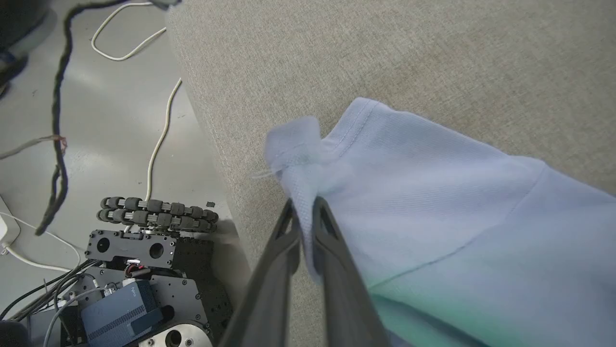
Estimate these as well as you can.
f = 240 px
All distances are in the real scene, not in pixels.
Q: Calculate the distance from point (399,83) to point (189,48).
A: 20.5 cm
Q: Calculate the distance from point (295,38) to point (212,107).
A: 9.3 cm
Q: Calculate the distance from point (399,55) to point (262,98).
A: 10.9 cm
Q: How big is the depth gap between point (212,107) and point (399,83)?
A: 4.7 cm
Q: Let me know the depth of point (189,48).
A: 23.6 cm
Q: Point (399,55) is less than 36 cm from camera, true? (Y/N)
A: Y
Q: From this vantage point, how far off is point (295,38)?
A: 19.5 cm
